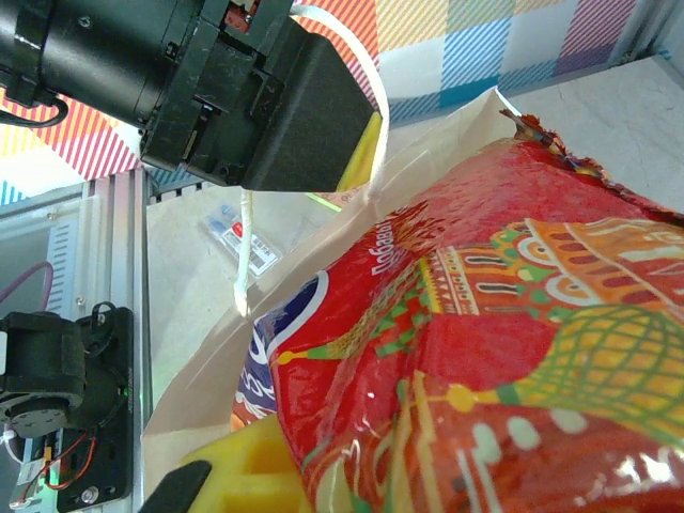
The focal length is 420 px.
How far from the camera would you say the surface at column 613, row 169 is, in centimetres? 48.4 centimetres
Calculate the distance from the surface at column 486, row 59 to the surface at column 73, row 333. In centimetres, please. 58.8 centimetres
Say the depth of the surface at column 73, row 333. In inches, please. 14.1 inches
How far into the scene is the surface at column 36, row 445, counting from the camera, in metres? 0.430 metres
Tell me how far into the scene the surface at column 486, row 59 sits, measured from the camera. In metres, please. 0.571 metres
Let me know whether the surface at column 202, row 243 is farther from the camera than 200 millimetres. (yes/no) Yes
